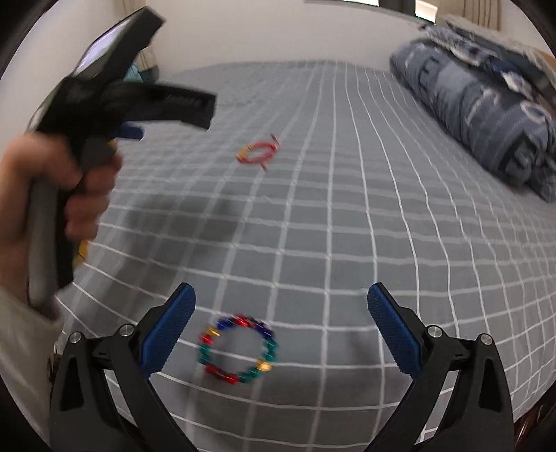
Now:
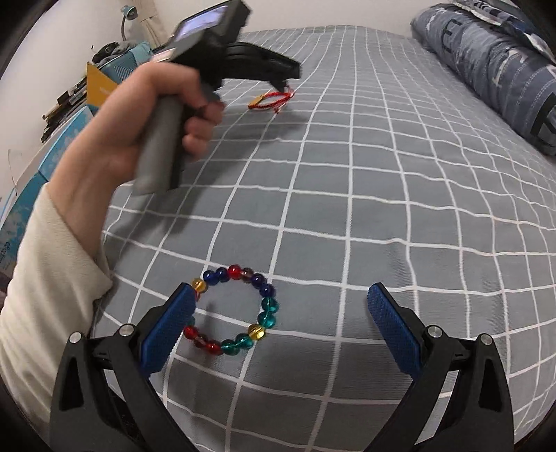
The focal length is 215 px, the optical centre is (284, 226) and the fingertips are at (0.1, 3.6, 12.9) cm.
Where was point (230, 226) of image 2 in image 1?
[231, 282]
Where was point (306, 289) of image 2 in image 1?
[298, 332]
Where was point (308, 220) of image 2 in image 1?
[295, 277]
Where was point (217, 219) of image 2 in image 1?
[219, 275]
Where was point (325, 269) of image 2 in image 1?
[311, 316]
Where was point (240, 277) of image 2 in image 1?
[245, 324]
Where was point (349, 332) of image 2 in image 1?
[334, 361]
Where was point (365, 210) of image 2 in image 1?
[341, 268]
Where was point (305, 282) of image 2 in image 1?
[297, 327]
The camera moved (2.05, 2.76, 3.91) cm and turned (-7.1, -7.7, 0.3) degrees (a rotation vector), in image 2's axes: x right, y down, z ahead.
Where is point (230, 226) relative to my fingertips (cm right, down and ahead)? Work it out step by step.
In image 1: (231, 282)
Lens distortion: small
With the camera's turn undone = (231, 282) rotated by (7.1, 7.7, -0.3) degrees = (262, 254)
Shift in x = 262 − 230 = 32 px
Pixels from centre = 262 − 284 = -22 px
Depth = (focal length × move right − pixels from centre × move ahead) / shift = (215 × 2.05 − (-22) × 3.91) / 32 = (440.75 − (-86.02)) / 32 = 526.77 / 32 = 16.5 cm
Right of the camera = (x − centre x) × depth / focal length = (230 − 284) × 16.5 / 215 = -4.1 cm
Down from the camera = (y − centre y) × depth / focal length = (226 − 226) × 16.5 / 215 = 0.0 cm
From the fingertips = (right, down, depth) − fingertips = (-4.1, 0.0, 16.5) − (0.1, 3.6, 12.9) = (-4.2, -3.6, 3.6) cm
Between the fingers? no
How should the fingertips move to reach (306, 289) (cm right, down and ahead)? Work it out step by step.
In image 1: (298, 332)
Lens distortion: small
With the camera's turn undone = (298, 332) rotated by (7.1, 7.7, -0.3) degrees = (326, 302)
Shift in x = 326 − 306 = 20 px
Pixels from centre = 326 − 284 = 42 px
Depth = (focal length × move right − pixels from centre × move ahead) / shift = (215 × 2.05 − 42 × 3.91) / 20 = (440.75 − 164.22) / 20 = 276.53 / 20 = 13.8 cm
Right of the camera ≈ 1.5 cm
Down from the camera ≈ 4.2 cm
From the fingertips = (right, down, depth) − fingertips = (1.5, 4.2, 13.8) − (0.1, 3.6, 12.9) = (1.4, 0.6, 0.9) cm
Between the fingers? maybe
